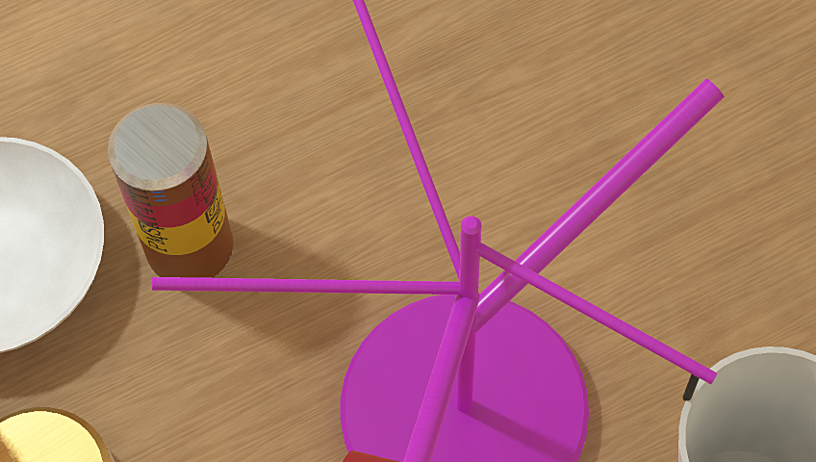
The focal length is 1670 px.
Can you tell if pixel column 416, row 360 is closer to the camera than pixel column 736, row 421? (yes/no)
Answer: no
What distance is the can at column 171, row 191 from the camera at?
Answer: about 88.2 cm
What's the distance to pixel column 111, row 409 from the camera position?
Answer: about 96.3 cm
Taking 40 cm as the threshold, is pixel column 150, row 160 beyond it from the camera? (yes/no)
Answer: yes
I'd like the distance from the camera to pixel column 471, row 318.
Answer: about 78.9 cm
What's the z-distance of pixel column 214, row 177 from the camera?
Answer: about 91.8 cm
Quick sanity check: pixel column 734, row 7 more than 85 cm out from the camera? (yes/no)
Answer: yes
